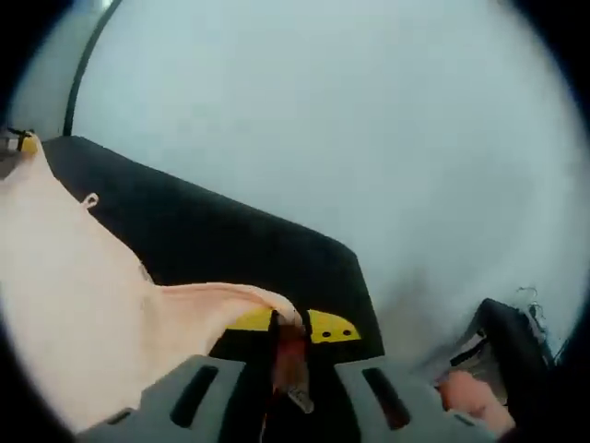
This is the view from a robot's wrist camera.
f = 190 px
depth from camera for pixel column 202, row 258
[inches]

Its depth is about 8.3 inches.

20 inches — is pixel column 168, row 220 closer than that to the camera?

yep

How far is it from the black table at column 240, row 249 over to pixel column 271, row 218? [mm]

Looks like 137 millimeters.

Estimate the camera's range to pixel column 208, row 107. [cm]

Depth: 32.5 centimeters.

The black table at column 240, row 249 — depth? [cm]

The black table at column 240, row 249 sits about 25.5 centimeters away.

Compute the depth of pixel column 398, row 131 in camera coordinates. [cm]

That's 30.2 centimeters.

